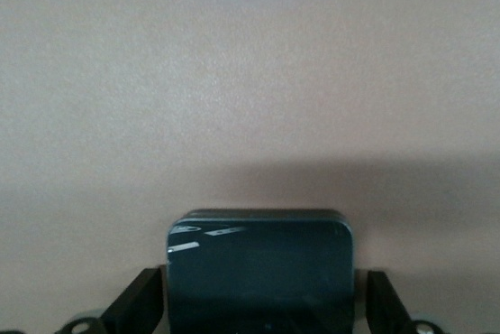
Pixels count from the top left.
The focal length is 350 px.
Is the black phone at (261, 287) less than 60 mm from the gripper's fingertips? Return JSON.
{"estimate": true}
